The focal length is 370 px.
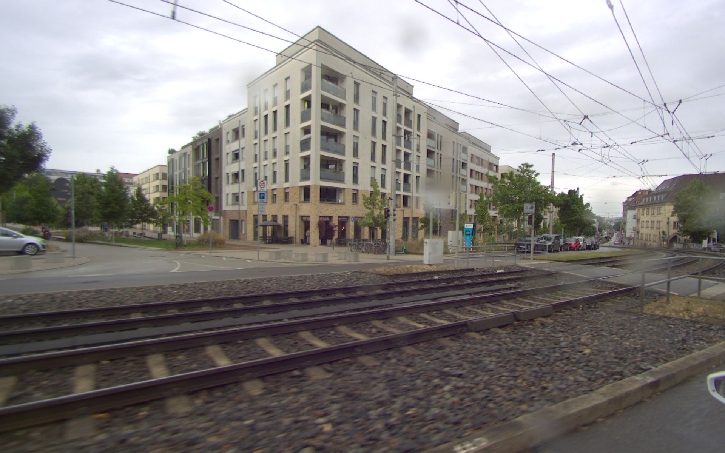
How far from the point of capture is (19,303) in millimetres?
7095

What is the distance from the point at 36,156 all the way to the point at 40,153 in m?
0.29

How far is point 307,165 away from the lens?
1453 inches

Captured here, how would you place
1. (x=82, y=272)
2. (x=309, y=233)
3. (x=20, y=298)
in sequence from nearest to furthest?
(x=20, y=298) → (x=82, y=272) → (x=309, y=233)

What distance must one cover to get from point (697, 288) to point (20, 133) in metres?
30.6

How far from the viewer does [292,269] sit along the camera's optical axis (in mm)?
13903

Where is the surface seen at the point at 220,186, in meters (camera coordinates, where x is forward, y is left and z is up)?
(56.23, 21.87, 6.21)

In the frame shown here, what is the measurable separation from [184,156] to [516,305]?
75.5 m

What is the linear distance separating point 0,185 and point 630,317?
2889 centimetres

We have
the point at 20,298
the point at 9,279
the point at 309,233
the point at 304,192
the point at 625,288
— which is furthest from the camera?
the point at 304,192

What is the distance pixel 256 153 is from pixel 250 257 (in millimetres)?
29293

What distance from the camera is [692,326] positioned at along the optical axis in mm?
5538

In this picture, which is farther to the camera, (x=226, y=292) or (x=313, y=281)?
(x=313, y=281)

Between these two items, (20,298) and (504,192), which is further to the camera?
(504,192)

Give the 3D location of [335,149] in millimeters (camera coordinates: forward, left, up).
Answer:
(40784, 3219, 8422)

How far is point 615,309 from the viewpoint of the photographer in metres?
6.77

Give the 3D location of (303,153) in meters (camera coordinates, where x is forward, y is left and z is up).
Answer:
(37.96, 6.35, 7.48)

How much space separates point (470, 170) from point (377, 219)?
4784 centimetres

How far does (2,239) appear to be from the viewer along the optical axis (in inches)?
725

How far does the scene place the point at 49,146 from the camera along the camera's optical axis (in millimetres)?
22709

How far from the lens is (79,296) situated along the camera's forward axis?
775cm

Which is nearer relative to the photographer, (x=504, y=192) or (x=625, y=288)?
(x=625, y=288)

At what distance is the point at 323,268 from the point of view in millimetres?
14184
